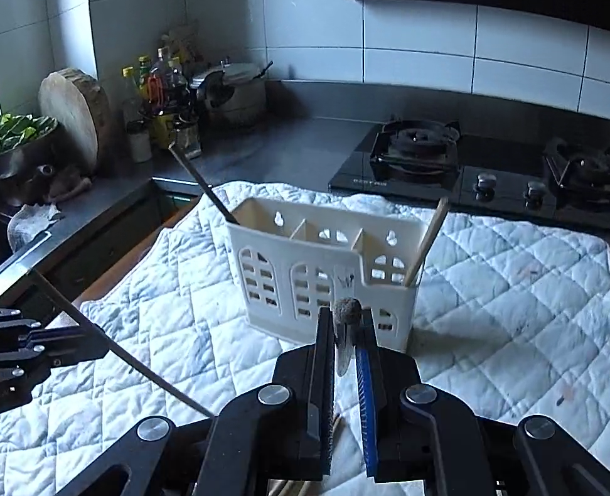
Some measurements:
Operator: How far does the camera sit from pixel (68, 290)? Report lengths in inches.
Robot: 27.9
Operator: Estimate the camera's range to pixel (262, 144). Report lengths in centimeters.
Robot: 101.1
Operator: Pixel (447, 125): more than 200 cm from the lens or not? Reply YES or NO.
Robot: NO
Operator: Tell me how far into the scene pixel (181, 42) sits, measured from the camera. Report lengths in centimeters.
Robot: 112.5
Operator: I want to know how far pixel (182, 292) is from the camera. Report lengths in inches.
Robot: 20.1
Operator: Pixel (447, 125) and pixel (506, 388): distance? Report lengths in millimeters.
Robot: 730
